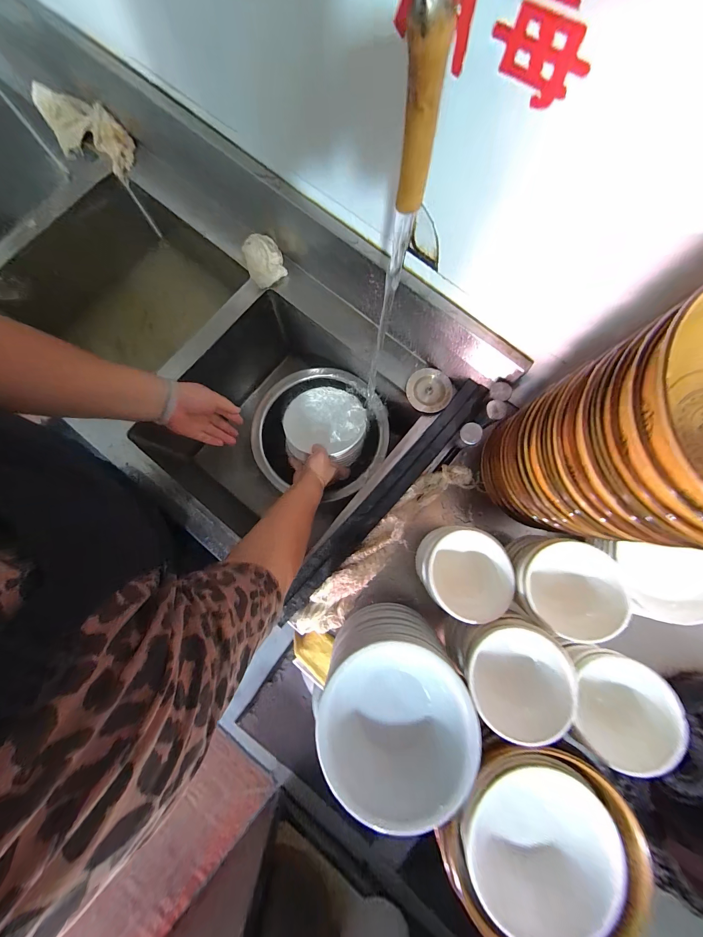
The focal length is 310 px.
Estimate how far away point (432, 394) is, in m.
0.555
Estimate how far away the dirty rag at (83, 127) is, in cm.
66.6
